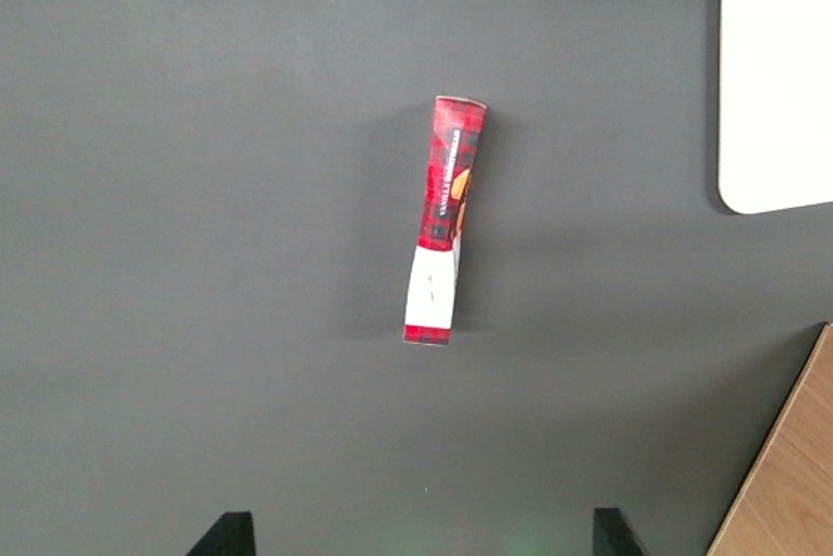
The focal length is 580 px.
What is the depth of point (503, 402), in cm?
65.0
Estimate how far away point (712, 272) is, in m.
0.604
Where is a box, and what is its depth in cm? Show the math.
Position in the image: (442, 218)
Opposite edges: (426, 343), (461, 99)
Apparent size = sqrt((461 - 426)^2 + (343 - 99)^2) = 246 px
Real size ≈ 20.0 cm
Distance = focal length * real size / apparent size = 580 * 20.0 / 246 = 47.2 cm
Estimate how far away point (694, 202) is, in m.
0.576
